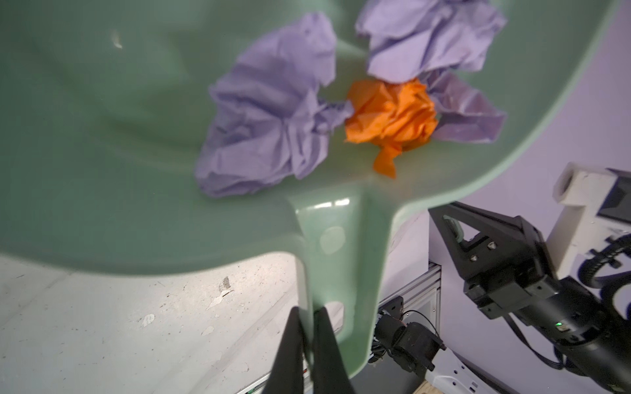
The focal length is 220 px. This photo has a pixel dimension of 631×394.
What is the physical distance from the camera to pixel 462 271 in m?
0.237

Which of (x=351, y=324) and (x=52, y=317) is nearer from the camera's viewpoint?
(x=351, y=324)

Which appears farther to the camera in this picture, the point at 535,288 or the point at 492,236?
the point at 492,236

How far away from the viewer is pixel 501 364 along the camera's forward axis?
2.160 ft

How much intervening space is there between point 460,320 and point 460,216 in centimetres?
69.6

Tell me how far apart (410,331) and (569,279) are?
1.166ft

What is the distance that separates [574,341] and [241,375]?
43.1 centimetres

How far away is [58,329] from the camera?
0.821 ft

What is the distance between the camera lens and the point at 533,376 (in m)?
0.597

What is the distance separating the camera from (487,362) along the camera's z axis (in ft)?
2.259

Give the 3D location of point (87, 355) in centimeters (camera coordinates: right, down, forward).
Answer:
(-26.6, 18.2, 26.6)

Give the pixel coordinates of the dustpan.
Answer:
(102,171)

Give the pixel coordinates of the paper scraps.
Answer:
(388, 112)

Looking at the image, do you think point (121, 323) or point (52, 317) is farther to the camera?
point (121, 323)

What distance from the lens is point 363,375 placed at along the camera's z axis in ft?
1.859

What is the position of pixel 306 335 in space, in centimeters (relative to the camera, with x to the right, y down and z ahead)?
(-0.1, 4.5, 7.6)

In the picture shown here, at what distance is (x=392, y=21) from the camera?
5.6 cm

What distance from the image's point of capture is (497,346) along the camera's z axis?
655 mm

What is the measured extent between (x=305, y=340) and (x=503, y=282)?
219mm
